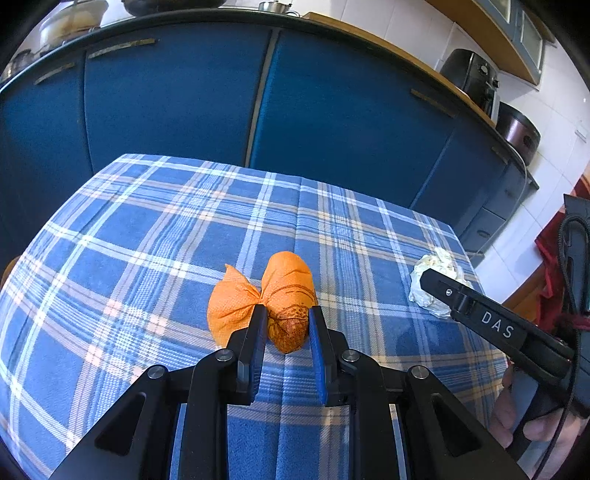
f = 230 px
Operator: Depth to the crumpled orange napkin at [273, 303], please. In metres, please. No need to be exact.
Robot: 0.12
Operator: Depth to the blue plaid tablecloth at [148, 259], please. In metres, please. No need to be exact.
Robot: 0.15
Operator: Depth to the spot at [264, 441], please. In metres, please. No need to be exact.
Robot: 0.09
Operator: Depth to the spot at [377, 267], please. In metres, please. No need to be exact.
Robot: 0.21
